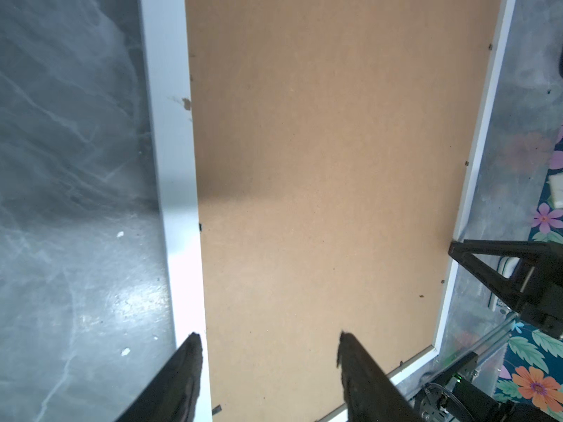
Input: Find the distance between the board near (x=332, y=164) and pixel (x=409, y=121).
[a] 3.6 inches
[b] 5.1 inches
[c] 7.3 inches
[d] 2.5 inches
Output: [a] 3.6 inches
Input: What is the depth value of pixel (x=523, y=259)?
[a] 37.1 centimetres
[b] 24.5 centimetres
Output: [b] 24.5 centimetres
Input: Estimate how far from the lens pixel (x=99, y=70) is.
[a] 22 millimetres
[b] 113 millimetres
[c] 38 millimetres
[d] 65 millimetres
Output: [b] 113 millimetres
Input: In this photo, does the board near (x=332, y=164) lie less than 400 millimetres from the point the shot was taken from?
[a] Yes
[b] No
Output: [a] Yes
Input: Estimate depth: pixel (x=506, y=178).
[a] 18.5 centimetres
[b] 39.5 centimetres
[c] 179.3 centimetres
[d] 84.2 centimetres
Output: [b] 39.5 centimetres
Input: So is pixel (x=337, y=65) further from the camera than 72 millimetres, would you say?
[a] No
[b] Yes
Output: [b] Yes
